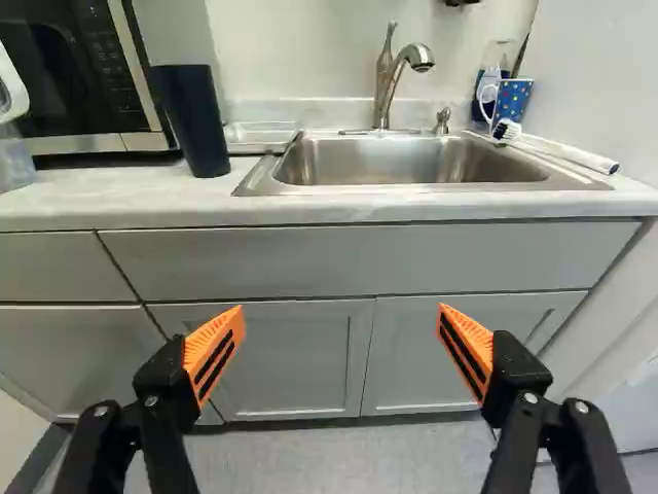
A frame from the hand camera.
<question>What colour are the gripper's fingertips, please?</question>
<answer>Orange, with black stripes</answer>
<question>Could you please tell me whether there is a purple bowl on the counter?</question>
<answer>No, there isn't.</answer>
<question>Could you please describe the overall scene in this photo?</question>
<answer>The photo shows a kitchen counter with a metal sink and faucet set into it, above grey cabinets. A microwave and a tall dark cylinder stand on the left, while a dotted cup and a white-handled brush are on the right. Two black gripper arms with orange tips reach in from the bottom.</answer>
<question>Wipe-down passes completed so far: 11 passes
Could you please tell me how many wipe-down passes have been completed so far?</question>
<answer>11 passes</answer>
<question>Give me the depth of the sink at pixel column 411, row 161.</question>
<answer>0.778 meters.</answer>
